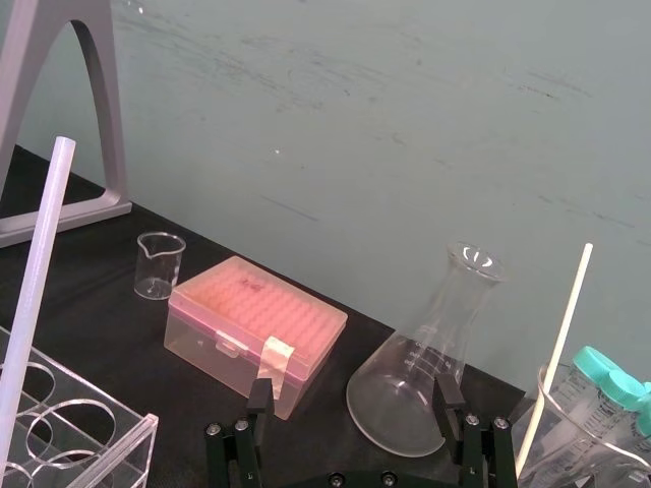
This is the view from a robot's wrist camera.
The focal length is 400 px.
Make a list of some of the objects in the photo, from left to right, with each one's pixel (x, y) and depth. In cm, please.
- white plastic rod: [33, 286], 14.7 cm
- gray plastic stand: [34, 25], 29.4 cm
- small glass beaker: [160, 253], 32.8 cm
- pink pipette tip box: [236, 321], 28.0 cm
- glass Erlenmeyer flask: [390, 397], 28.4 cm
- small glass beaker: [561, 452], 25.1 cm

